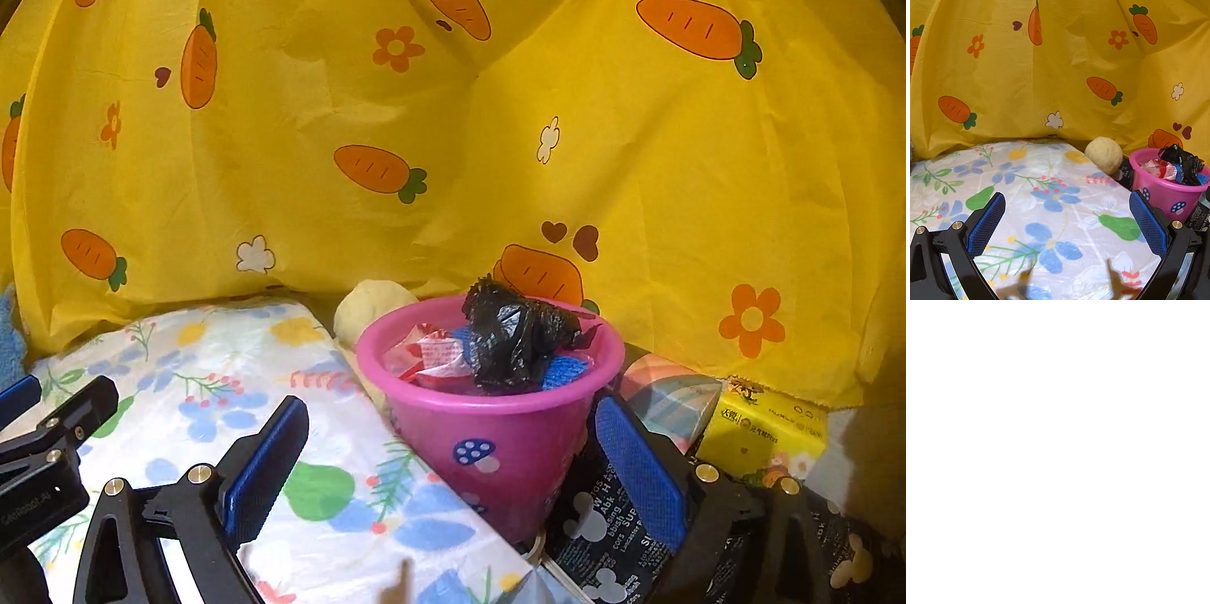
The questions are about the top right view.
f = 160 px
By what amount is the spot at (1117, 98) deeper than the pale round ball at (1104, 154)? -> ~8.9 centimeters.
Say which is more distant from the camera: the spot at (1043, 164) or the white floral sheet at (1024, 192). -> The spot at (1043, 164).
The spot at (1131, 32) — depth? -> ~41.8 centimeters.
